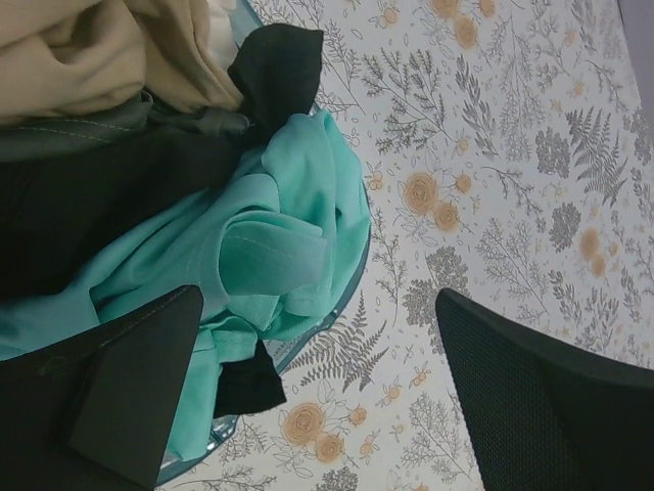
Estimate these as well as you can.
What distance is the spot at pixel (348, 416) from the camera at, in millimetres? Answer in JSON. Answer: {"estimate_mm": 377}
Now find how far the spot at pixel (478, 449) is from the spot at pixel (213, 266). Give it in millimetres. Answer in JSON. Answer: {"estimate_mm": 111}
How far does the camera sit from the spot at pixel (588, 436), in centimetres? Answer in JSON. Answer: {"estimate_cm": 7}
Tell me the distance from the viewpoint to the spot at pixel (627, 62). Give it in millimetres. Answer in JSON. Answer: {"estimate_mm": 498}
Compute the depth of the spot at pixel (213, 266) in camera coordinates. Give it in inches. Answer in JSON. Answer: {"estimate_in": 6}
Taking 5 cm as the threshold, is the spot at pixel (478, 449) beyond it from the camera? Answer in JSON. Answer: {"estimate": true}
